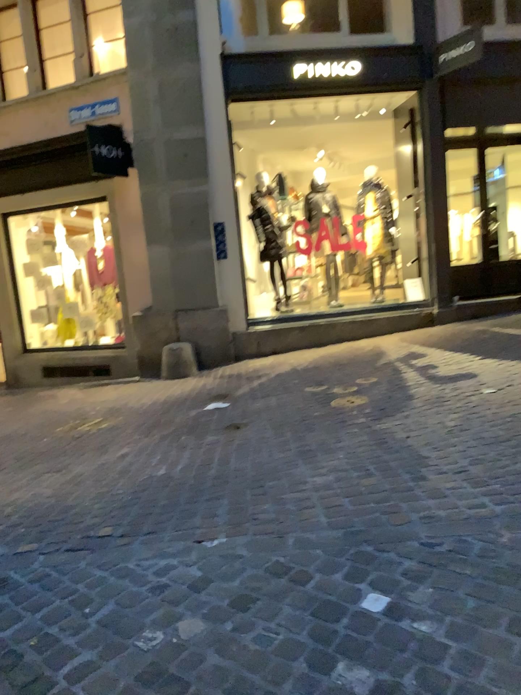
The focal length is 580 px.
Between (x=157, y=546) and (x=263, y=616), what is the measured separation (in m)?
0.72

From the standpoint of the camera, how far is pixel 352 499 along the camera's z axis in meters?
2.63

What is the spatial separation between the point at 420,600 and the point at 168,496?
1.52 metres

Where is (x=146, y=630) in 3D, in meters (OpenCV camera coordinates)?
(-0.37, 0.95, 1.89)

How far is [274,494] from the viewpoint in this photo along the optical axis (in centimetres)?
284

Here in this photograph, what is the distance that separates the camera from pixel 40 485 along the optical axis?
3.46 metres

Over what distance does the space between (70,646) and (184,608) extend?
379mm

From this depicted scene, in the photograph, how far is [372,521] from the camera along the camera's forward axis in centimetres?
239

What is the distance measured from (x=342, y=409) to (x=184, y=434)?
1185 mm

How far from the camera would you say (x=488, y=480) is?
263cm

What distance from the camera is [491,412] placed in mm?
3629

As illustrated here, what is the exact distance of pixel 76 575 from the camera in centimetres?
228

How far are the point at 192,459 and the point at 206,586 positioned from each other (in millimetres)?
1576

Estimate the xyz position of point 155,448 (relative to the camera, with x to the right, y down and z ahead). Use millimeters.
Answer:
(-730, 754, 4023)

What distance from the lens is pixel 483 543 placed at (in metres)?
2.11

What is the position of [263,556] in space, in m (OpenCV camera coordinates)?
(0.02, 0.84, 2.24)

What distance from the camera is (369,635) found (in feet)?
5.65
